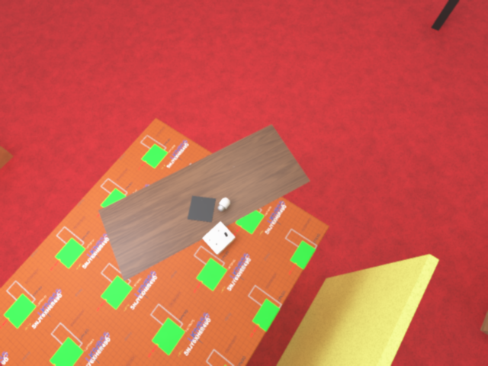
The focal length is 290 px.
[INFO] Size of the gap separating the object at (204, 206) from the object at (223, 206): 0.014 m
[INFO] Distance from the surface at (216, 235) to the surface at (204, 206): 0.098 m
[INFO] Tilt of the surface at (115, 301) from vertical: 90 degrees
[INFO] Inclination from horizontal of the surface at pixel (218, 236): 0 degrees
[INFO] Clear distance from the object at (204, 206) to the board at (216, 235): 0.020 m
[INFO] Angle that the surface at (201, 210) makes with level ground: 0 degrees
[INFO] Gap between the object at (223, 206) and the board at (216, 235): 0.030 m
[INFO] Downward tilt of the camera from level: 69 degrees
